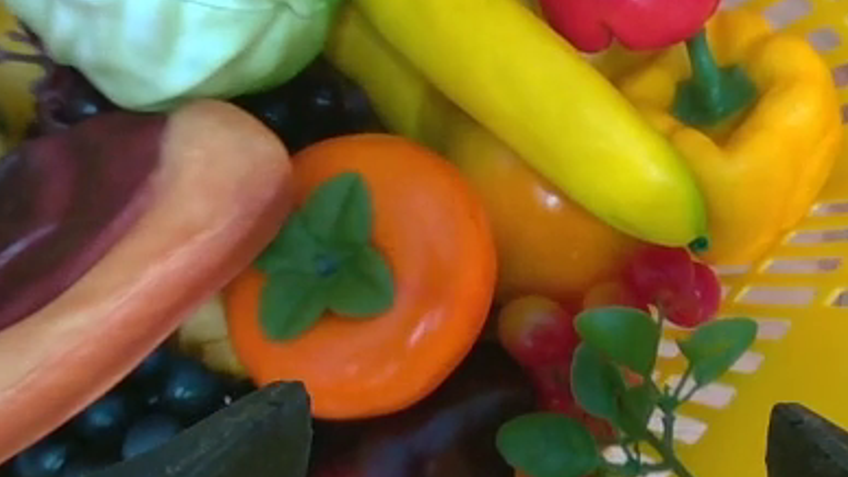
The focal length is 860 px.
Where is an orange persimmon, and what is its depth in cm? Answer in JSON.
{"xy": [372, 348], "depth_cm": 24.0}
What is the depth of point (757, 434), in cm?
24.2
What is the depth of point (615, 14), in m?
0.249
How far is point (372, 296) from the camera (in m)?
0.237
